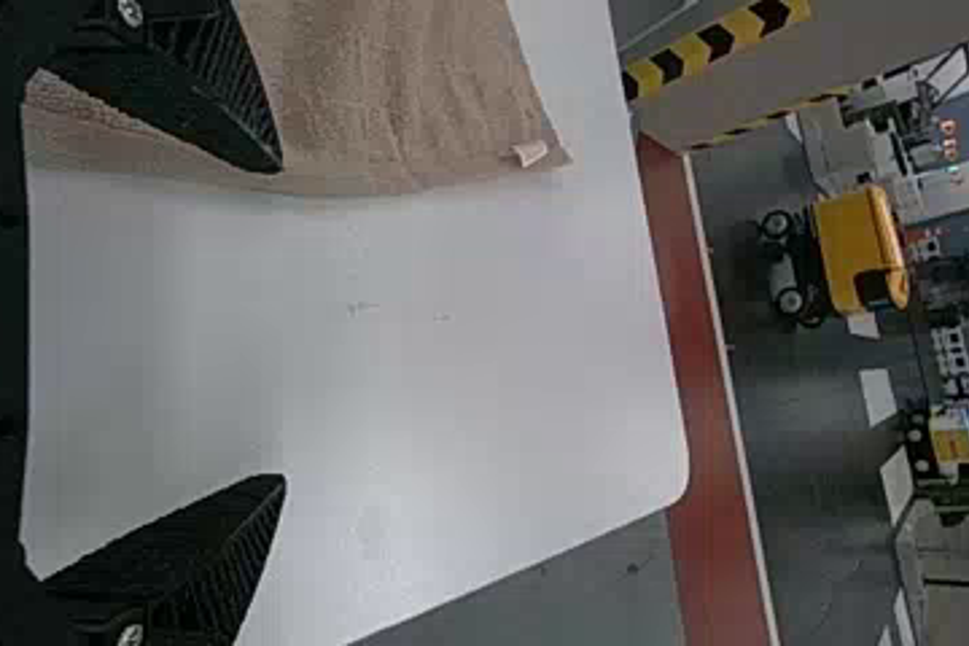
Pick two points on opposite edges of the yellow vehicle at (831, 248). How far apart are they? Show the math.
Physical size ≈ 71.5 cm
Edge pixels: (820, 204), (848, 314)
Size in the image = √((848 − 820)² + (314 − 204)²) = 114 px
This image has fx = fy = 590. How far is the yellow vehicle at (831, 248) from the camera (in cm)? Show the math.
Distance = focal length × physical size / size in the image = 590 × 71.5 / 114 = 370.0 cm
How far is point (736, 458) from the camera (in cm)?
280.2
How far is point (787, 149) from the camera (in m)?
5.194
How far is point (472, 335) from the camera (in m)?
0.320
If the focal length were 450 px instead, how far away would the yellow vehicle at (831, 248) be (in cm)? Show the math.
Distance = focal length × physical size / size in the image = 450 × 71.5 / 114 = 282.2 cm
